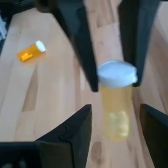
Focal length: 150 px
What two moves in the plane at right angles to the fingers would put the TCP in line with the white cap at 117,73? Measure in cm.
left 0.1 / up 2.6
